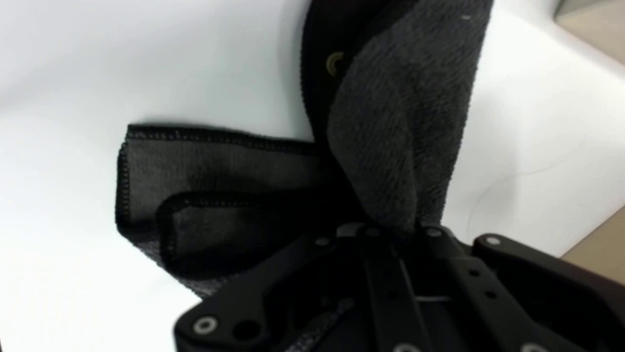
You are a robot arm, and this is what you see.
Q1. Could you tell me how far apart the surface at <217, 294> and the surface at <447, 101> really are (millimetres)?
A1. That's roughly 101 millimetres.

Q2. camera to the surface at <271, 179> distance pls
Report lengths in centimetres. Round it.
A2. The camera is 17 centimetres from the surface at <271, 179>.

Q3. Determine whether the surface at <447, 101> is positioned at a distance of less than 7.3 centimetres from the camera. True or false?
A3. False.

